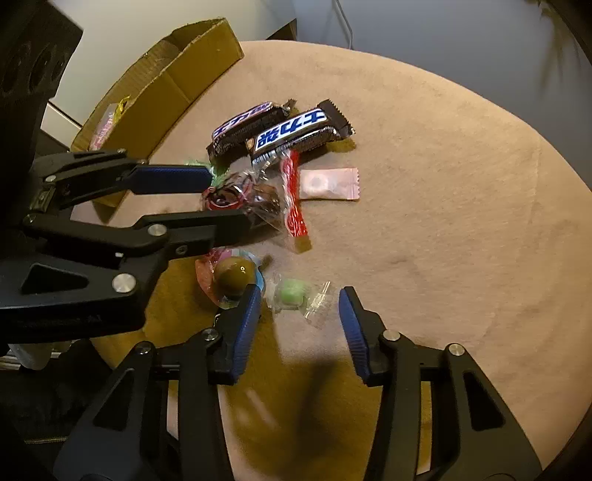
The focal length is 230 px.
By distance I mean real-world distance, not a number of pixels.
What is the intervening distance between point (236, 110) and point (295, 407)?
0.239 m

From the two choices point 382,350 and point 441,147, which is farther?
point 441,147

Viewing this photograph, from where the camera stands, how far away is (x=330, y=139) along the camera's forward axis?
14.1cm

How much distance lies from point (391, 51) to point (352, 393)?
0.700 m

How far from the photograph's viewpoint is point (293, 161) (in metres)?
0.140

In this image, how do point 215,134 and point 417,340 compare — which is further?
point 215,134

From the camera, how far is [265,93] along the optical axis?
183 mm

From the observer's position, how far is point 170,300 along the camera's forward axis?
5.77 inches

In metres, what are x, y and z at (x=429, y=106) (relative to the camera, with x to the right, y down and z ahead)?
(0.109, -0.104, 0.143)

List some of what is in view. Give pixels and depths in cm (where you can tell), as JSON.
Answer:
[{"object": "clear wrapper", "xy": [292, 294]}, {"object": "tan cloth", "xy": [444, 222], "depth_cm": 12.1}]

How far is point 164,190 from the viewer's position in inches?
4.76

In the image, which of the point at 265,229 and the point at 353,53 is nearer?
the point at 265,229

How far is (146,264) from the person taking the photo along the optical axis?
0.065 meters

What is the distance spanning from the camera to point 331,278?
0.129 metres

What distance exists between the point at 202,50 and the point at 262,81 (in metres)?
0.081

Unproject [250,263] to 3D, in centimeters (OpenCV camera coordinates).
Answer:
(-2.8, 1.8, 13.6)

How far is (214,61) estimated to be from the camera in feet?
0.625

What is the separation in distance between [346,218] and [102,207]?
0.276 m
